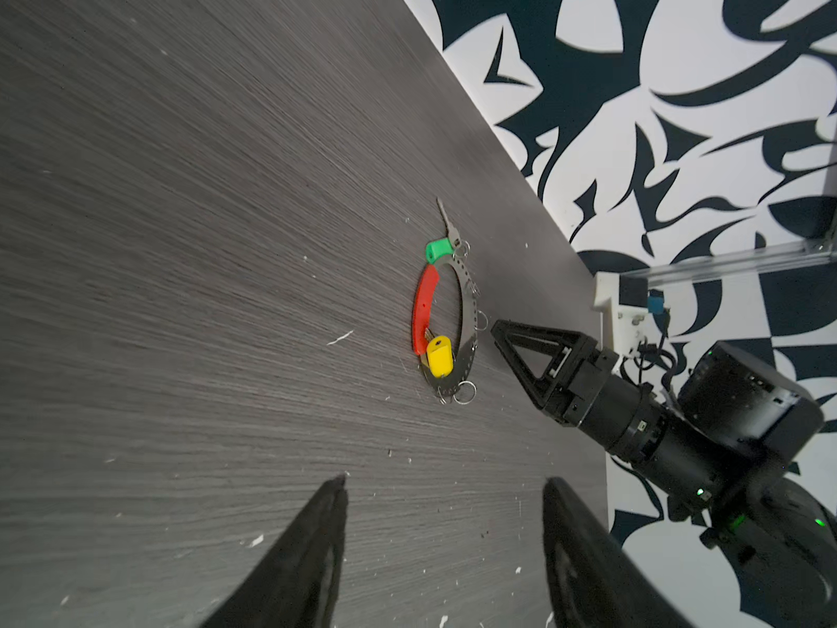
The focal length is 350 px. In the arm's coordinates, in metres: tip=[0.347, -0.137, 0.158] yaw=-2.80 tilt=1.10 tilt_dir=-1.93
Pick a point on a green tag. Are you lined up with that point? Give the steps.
Green tag: at (437, 247)
Where the gripper would land if lowered straight down: (438, 503)
Error right in the image ~ 0.170 m
Error up in the image ~ 0.168 m
Image right, in the arm's axes = (cos(yaw), sin(yaw)) = (cos(-2.80), sin(-2.80)) = (-0.942, -0.335)
Image up, in the arm's axes = (-sin(yaw), cos(yaw)) = (0.335, -0.942)
Move = error right * image right + error up * image up = 0.170 * (-0.942, -0.335) + 0.168 * (0.335, -0.942) = (-0.104, -0.215) m
Target = tip + move = (0.347, -0.137) + (-0.104, -0.215) = (0.243, -0.352) m
Distance to move = sqrt((-0.104)**2 + (-0.215)**2) = 0.239 m
Lined up (within 0.02 m)? 0.239 >= 0.02, so no
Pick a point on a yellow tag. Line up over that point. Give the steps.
Yellow tag: at (440, 347)
Where the gripper would land if lowered straight down: (438, 503)
Error right in the image ~ 0.161 m
Error up in the image ~ 0.072 m
Image right, in the arm's axes = (cos(yaw), sin(yaw)) = (cos(-2.80), sin(-2.80)) = (-0.942, -0.335)
Image up, in the arm's axes = (-sin(yaw), cos(yaw)) = (0.335, -0.942)
Move = error right * image right + error up * image up = 0.161 * (-0.942, -0.335) + 0.072 * (0.335, -0.942) = (-0.128, -0.122) m
Target = tip + move = (0.347, -0.137) + (-0.128, -0.122) = (0.219, -0.259) m
Distance to move = sqrt((-0.128)**2 + (-0.122)**2) = 0.177 m
Lined up to begin with (within 0.02 m)? 0.177 >= 0.02, so no
